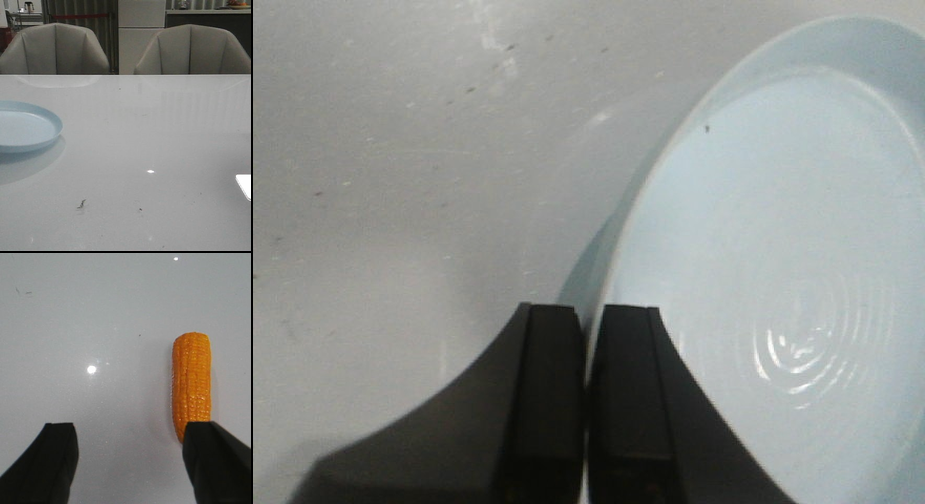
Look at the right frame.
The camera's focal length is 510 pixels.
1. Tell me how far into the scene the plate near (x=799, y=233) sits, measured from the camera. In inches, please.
6.6 in
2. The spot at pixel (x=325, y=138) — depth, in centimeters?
15.7 cm
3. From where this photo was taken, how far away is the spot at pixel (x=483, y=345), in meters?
0.174 m
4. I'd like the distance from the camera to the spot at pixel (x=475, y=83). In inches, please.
6.6 in
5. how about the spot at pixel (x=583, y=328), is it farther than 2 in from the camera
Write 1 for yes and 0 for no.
1
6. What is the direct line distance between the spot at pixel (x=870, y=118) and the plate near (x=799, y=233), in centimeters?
4.5 cm
